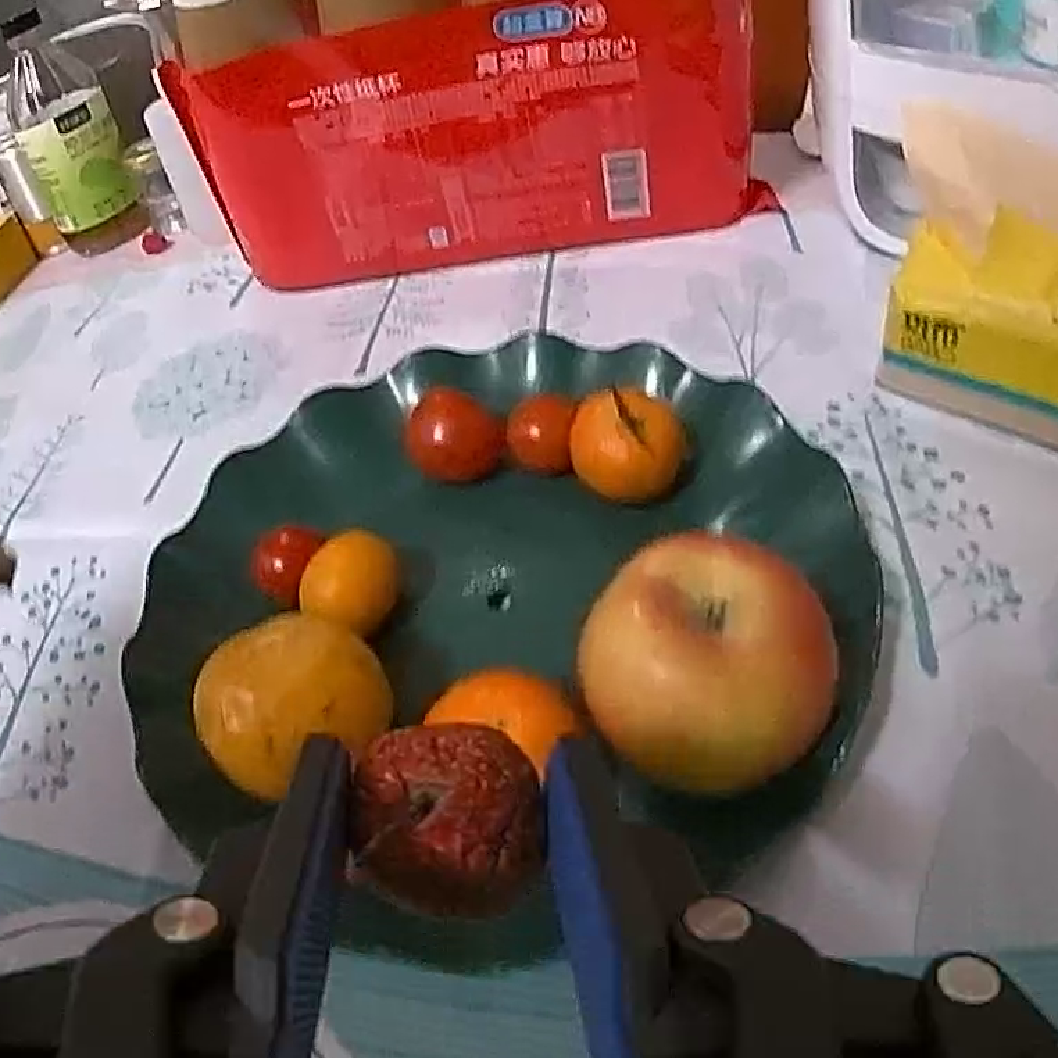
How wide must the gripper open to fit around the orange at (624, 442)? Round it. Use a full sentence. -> The real-world width of the orange at (624, 442) is close to 4 centimeters.
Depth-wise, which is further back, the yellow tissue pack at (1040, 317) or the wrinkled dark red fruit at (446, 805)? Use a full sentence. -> Looking at the yellow tissue pack at (1040, 317) and the wrinkled dark red fruit at (446, 805), the one further back is the yellow tissue pack.
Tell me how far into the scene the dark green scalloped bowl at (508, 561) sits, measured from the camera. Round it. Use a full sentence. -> Measured from the camera, the dark green scalloped bowl at (508, 561) is 29 centimeters away.
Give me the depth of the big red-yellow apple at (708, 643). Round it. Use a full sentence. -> The camera is separated from the big red-yellow apple at (708, 643) by 19 centimeters.
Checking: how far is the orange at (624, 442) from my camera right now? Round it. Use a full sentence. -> The depth of the orange at (624, 442) is 28 centimeters.
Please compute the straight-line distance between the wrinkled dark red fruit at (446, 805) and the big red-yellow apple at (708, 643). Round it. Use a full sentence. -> The estimated distance from the big red-yellow apple at (708, 643) to the wrinkled dark red fruit at (446, 805) is 10 centimeters.
